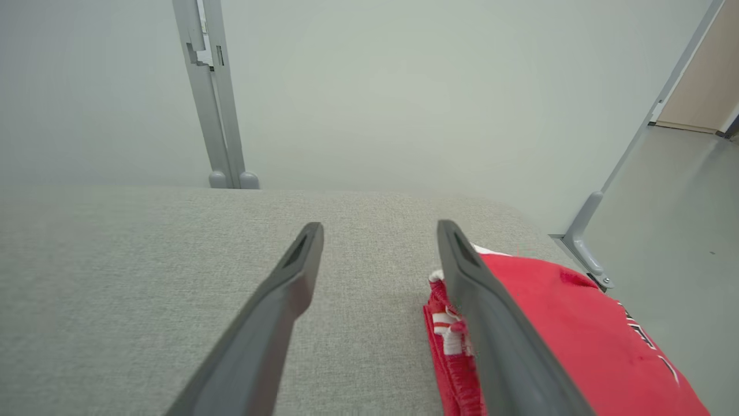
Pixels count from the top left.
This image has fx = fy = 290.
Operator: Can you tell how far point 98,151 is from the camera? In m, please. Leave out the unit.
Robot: 0.608
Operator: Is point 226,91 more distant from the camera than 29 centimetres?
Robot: Yes.
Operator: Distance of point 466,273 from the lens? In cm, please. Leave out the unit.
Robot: 8.2
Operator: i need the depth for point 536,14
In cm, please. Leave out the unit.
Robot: 53.5
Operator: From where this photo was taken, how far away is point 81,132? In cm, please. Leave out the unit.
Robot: 58.1
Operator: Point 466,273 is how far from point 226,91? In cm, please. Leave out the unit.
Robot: 63.2
